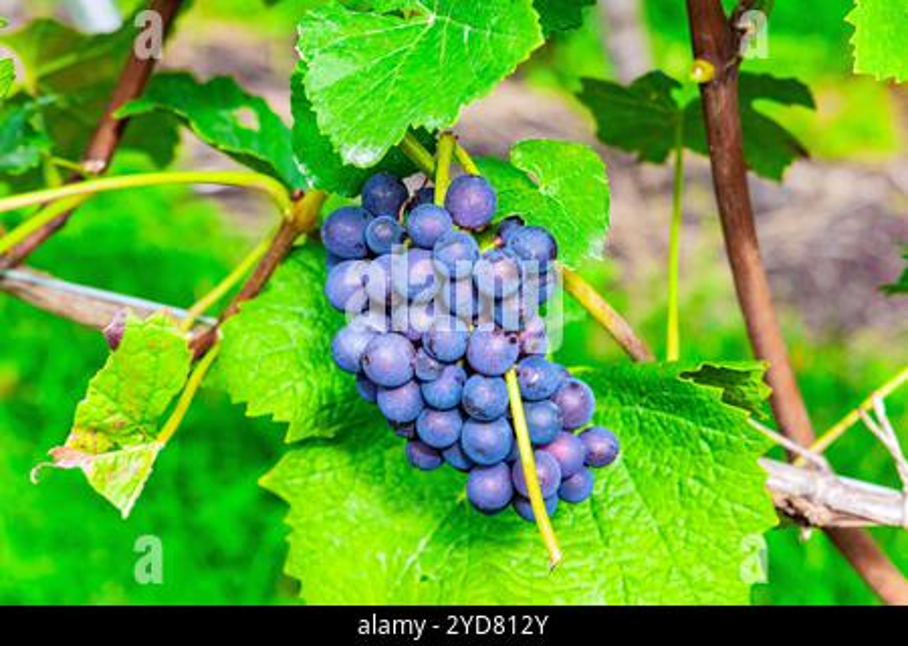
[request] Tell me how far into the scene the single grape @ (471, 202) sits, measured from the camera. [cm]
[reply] 51.0 centimetres
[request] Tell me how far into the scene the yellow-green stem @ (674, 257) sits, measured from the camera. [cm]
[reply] 66.7 centimetres
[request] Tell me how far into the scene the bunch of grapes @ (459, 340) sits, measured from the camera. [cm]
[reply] 50.7 centimetres
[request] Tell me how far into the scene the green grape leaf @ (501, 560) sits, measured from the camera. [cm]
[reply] 60.5 centimetres
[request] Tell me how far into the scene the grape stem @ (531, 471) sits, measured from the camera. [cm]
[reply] 50.9 centimetres
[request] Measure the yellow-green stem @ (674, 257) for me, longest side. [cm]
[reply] 7.4 centimetres
